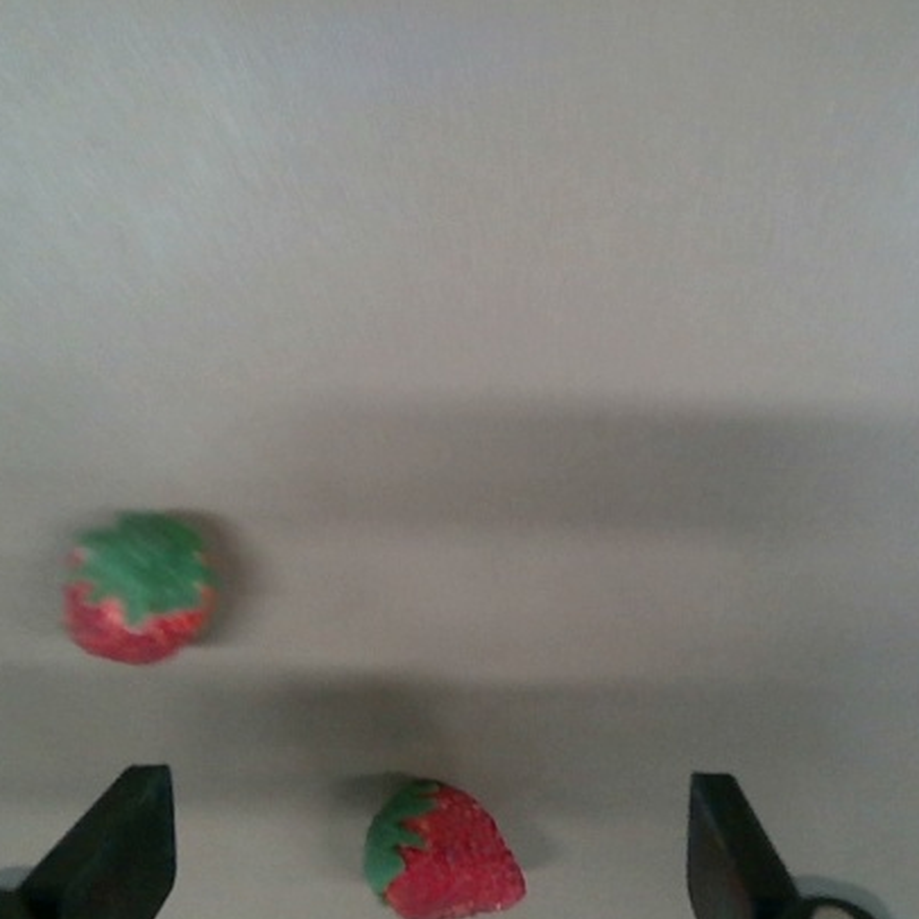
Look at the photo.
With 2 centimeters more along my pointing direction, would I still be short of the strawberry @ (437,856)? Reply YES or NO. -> YES
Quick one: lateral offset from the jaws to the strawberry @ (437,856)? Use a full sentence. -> Measured left/right from the fingertips, the strawberry @ (437,856) sits 0.3 centimeters to the left.
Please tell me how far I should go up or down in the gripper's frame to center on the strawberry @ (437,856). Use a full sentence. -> From the hand camera's perspective, the strawberry @ (437,856) is offset from the gripper centerline by 3.9 centimeters down.
